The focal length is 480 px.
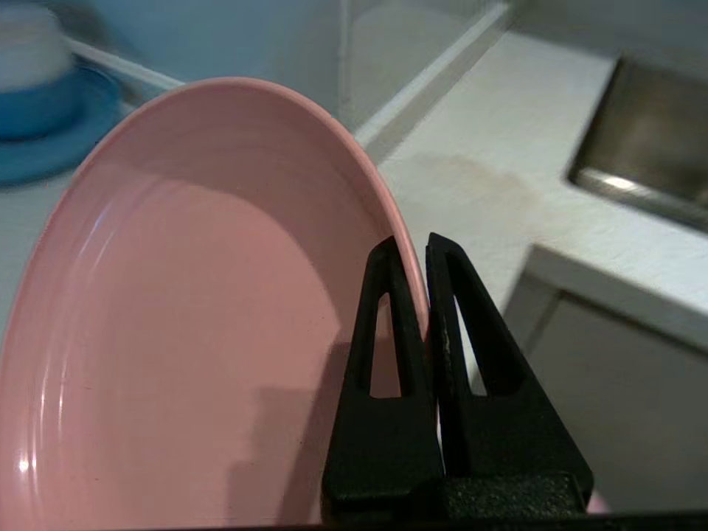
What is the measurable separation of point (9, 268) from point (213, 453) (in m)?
0.285

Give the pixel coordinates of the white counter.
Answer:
(496, 192)

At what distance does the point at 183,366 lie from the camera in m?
0.193

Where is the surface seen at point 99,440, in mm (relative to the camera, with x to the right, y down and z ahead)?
(-104, 72, 199)

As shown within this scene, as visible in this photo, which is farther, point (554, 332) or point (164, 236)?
point (554, 332)

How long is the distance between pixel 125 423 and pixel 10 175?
340 mm

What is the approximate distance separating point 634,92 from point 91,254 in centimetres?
69.8

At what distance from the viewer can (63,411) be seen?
203 mm

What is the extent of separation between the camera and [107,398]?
20.2 centimetres

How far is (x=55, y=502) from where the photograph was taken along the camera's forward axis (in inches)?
7.49

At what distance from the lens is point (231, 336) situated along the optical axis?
182 mm

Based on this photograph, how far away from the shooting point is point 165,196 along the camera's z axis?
0.199 m

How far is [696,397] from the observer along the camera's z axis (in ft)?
1.563

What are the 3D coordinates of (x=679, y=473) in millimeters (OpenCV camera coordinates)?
(397, 254, 558)

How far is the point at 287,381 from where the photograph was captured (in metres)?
0.166

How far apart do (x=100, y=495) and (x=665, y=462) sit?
2.048 ft

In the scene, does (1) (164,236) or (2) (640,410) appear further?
(2) (640,410)
